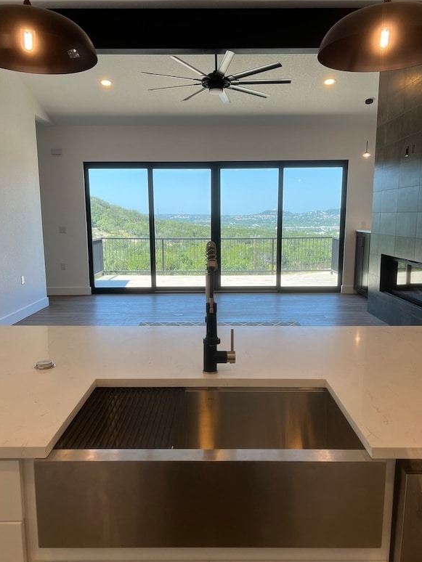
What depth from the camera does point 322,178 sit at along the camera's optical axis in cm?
726

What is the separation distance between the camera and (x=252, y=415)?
4.07 feet

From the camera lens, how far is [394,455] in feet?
2.68

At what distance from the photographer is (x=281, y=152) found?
7105 millimetres

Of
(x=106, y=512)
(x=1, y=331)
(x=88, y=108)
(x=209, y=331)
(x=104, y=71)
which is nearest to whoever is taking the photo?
(x=106, y=512)

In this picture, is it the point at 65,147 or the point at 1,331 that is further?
the point at 65,147

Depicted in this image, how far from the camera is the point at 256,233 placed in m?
7.46

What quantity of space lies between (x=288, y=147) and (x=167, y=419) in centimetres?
669

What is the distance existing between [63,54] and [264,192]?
611cm

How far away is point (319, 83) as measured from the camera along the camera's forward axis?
5.64m

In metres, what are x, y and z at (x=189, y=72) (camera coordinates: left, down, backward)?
(0.28, -2.73, -5.34)

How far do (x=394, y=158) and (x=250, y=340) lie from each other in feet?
13.6

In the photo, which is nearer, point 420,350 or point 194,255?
point 420,350

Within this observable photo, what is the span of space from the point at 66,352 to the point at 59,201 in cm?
636

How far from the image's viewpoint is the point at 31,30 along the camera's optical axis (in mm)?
1230

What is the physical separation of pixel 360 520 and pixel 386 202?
15.9ft

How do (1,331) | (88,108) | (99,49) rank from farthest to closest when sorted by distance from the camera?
(88,108) → (99,49) → (1,331)

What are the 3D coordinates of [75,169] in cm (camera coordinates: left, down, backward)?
(237, -195, -714)

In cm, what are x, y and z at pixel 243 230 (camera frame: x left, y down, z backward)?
(-61, -93, -746)

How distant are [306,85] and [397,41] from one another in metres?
4.86

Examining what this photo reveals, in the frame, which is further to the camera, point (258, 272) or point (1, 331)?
point (258, 272)

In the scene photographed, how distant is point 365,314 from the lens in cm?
566

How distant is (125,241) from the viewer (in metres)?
7.49
